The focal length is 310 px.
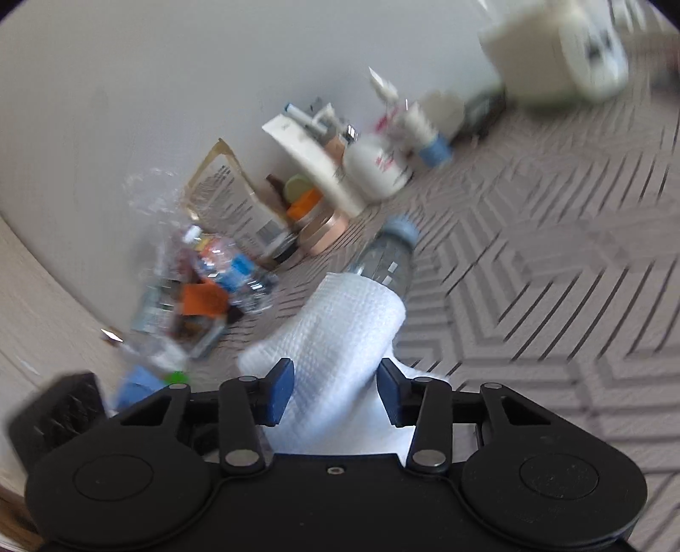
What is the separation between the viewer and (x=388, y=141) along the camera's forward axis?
1.220ft

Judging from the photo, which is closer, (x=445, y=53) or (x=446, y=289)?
(x=446, y=289)

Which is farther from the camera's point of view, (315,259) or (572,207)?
(315,259)

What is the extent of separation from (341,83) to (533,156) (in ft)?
1.22

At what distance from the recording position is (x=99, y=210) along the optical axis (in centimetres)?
65.9

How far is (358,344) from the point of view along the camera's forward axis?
0.13 meters

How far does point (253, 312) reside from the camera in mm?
457

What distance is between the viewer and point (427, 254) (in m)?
0.25

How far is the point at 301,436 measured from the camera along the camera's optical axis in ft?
0.40

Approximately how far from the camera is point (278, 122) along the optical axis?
14.78 inches

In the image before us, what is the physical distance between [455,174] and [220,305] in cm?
42.9

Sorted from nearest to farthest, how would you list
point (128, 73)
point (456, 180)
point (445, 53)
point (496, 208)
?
point (496, 208)
point (456, 180)
point (445, 53)
point (128, 73)

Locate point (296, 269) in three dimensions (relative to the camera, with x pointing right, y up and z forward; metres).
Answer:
(-0.055, 0.039, 0.466)

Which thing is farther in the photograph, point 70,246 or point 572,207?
point 70,246

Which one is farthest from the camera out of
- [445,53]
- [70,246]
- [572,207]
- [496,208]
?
[70,246]

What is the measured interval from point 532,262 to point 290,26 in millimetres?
531

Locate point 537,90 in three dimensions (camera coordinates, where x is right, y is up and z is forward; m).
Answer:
(0.204, 0.206, 0.218)

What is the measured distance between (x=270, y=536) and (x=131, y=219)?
2.760 ft

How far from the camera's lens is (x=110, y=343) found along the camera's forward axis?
51.7cm

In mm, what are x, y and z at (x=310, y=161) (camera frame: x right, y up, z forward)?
(-31, 180, 397)

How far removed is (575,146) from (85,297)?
4.235 ft

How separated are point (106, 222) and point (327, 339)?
2.783ft

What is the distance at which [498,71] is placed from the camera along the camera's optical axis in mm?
252
